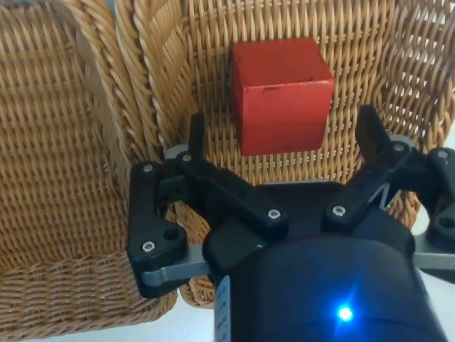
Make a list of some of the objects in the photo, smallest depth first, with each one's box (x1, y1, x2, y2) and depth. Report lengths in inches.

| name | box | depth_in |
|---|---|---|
| red cube | [232, 38, 334, 155] | 9.2 |
| wicker basket | [0, 0, 455, 340] | 11.0 |

